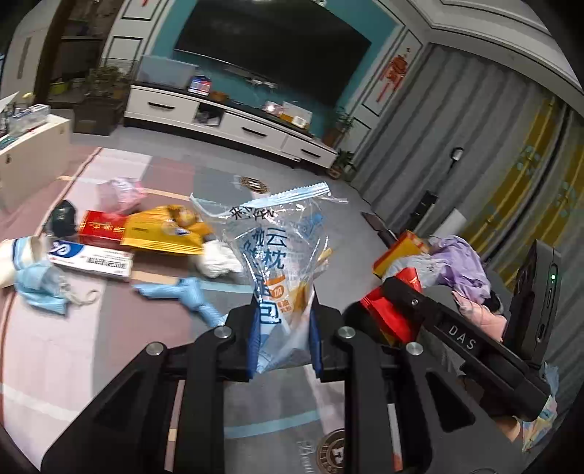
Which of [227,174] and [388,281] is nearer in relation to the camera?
[388,281]

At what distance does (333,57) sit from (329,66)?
0.362 feet

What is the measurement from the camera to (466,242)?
1071 millimetres

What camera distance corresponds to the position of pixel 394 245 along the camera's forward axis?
134.9 centimetres

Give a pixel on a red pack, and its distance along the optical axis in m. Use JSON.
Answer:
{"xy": [100, 228], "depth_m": 0.252}

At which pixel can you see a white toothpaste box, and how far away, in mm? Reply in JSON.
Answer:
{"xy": [91, 261], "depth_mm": 213}

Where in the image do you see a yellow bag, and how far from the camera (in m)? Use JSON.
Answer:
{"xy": [164, 233], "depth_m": 0.265}

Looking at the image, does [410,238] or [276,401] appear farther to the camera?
[410,238]

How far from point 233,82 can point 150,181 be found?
1763 millimetres

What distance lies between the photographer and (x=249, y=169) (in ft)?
5.646

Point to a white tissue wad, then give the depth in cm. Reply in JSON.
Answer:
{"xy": [219, 259], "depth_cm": 31.6}

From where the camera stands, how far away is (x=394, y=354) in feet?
0.226

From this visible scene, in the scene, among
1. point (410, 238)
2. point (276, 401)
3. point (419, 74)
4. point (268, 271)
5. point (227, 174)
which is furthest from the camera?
point (419, 74)

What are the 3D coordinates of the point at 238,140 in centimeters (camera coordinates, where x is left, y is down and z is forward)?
(39.9, -83.0, 181.0)

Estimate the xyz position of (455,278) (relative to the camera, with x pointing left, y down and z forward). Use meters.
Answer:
(-0.800, 0.202, 0.808)

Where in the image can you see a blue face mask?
(40, 288)

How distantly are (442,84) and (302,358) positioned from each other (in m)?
2.902

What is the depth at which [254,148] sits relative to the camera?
6.403 feet

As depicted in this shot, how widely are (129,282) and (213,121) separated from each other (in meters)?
1.785

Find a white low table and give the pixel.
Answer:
[33,153]

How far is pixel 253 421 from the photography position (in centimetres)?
19.4

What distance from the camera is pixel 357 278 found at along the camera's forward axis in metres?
1.293

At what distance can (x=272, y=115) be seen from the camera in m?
1.921
